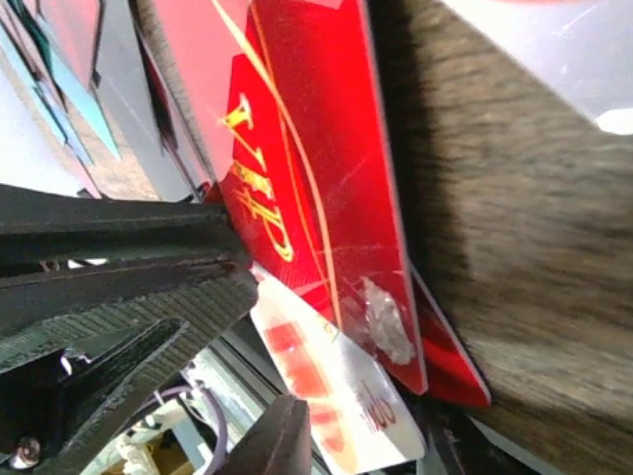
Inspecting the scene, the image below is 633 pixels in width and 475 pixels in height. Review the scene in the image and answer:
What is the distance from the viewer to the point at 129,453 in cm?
128.7

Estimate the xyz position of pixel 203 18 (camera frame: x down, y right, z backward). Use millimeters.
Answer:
(-31, -16, -76)

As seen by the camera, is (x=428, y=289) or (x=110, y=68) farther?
(x=110, y=68)

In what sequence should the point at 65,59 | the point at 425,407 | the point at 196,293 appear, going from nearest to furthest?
1. the point at 425,407
2. the point at 196,293
3. the point at 65,59

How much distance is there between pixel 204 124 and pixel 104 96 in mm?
95

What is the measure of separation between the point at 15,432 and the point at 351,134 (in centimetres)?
10.9

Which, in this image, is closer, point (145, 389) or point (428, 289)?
point (428, 289)

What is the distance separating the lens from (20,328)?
97 millimetres

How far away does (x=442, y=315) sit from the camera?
0.069 meters

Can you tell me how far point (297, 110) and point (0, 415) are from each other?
0.331 ft

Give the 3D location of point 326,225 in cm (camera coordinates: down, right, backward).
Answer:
(-0.2, 0.2, -7.6)

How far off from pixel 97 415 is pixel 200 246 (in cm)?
4.5

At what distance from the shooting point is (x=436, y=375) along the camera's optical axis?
0.077 m

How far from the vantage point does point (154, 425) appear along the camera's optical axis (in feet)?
4.136

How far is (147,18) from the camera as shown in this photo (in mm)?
108

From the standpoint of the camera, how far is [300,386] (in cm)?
12.5

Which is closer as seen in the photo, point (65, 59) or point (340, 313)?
point (340, 313)

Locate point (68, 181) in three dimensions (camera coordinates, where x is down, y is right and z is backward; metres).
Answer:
(-0.070, -0.305, -0.689)

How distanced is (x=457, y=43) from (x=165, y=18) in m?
0.061

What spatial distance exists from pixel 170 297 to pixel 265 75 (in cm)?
5.3

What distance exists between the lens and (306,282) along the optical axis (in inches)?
3.68

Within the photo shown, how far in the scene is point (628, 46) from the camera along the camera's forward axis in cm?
3.2

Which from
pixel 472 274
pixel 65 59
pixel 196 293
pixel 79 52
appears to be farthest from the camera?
pixel 65 59
